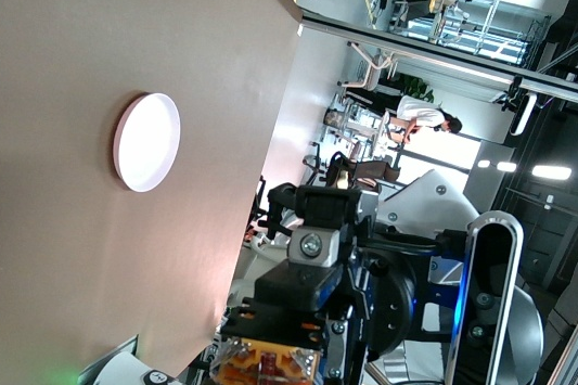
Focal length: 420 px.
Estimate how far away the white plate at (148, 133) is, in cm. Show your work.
Actual size: about 18.5 cm
Edge pixels: (134, 190), (158, 93)
Apparent size = sqrt((158 - 134)^2 + (190 - 93)^2) = 100 px
Depth = focal length * actual size / apparent size = 420 * 18.5 / 100 = 77.7 cm
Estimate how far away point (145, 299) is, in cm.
100.7
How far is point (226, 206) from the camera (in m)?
1.302
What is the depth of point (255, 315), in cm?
14.7
